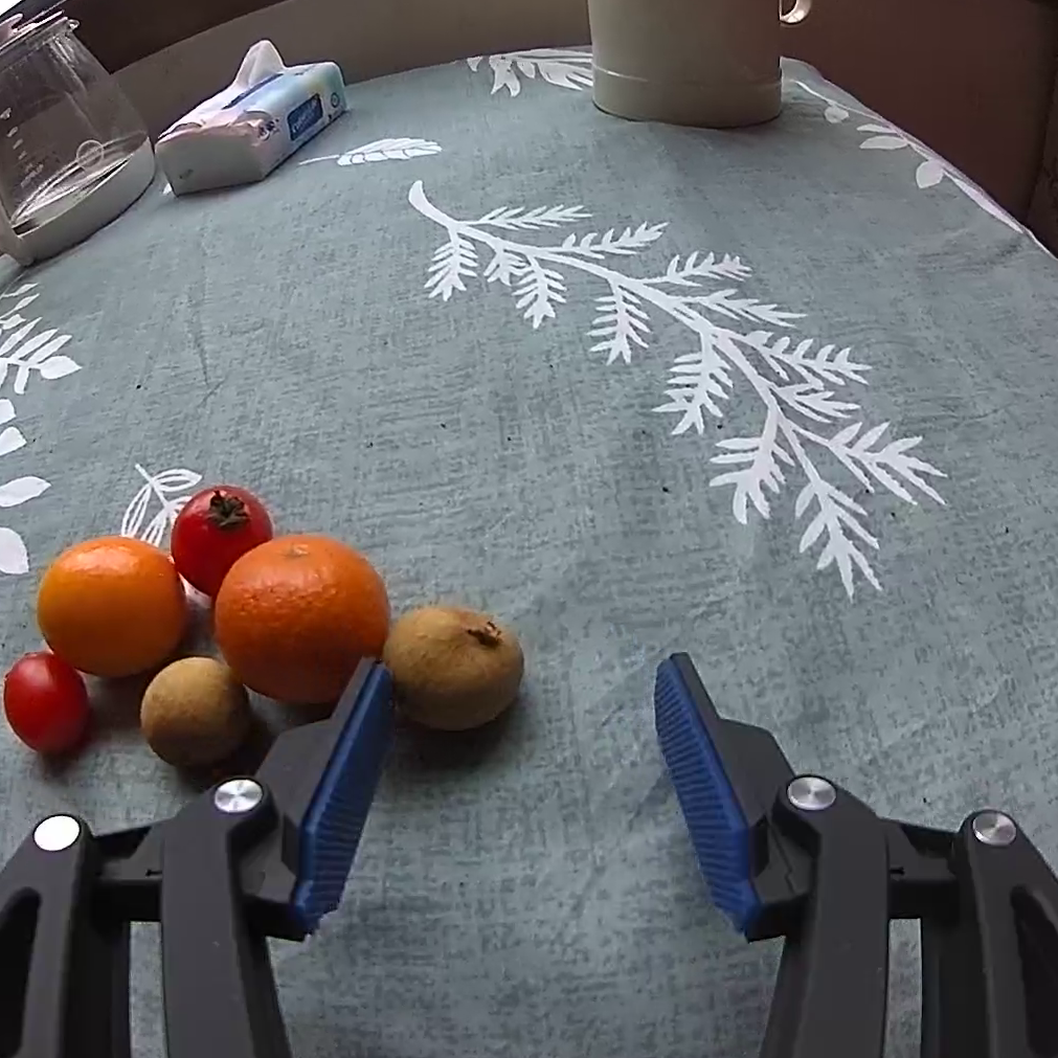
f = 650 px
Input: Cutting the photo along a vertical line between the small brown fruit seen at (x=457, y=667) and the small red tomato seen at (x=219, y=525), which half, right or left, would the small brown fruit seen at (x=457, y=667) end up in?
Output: Right.
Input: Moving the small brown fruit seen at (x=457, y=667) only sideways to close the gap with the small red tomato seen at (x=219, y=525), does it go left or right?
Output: Left.
